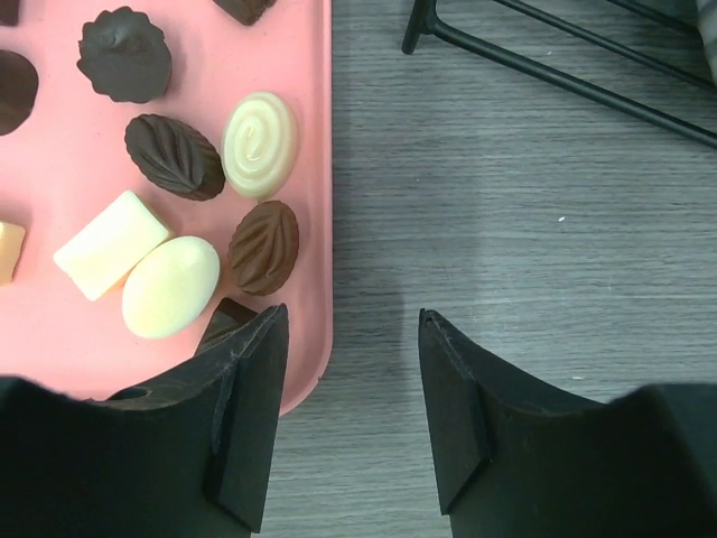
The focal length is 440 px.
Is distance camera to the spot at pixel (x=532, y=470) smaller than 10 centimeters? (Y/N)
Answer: Y
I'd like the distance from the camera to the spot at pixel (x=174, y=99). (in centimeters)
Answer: 16.4 centimeters
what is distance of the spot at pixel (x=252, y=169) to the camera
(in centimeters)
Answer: 15.4 centimeters
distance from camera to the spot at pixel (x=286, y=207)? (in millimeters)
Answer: 160 millimeters
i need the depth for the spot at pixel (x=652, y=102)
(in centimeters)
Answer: 17.1 centimeters
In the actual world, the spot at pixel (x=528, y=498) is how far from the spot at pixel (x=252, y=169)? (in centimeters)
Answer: 13.0 centimeters
